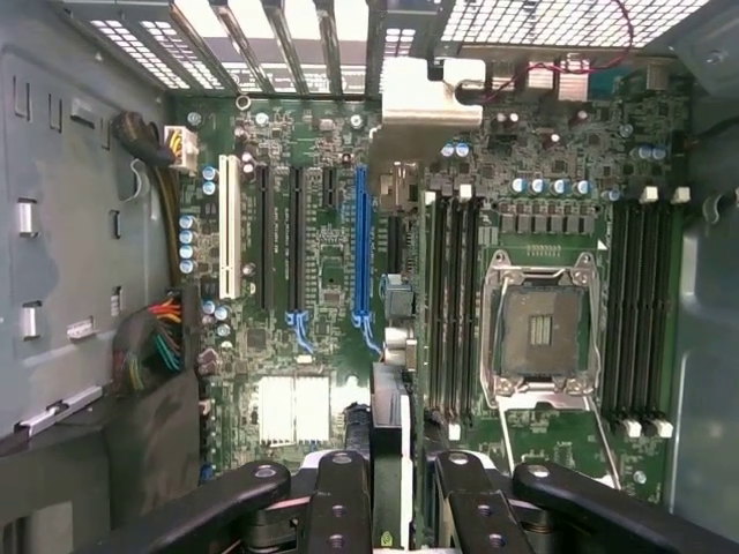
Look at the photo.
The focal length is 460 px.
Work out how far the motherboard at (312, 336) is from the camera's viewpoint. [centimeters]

29 cm.

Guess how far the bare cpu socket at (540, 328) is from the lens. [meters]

0.29 m.

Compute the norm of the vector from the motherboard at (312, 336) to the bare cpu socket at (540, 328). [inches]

6 in.

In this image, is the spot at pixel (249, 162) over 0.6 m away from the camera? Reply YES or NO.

NO.

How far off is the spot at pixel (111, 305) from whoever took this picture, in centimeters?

22 cm.

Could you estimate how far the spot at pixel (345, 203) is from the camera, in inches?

11 in.

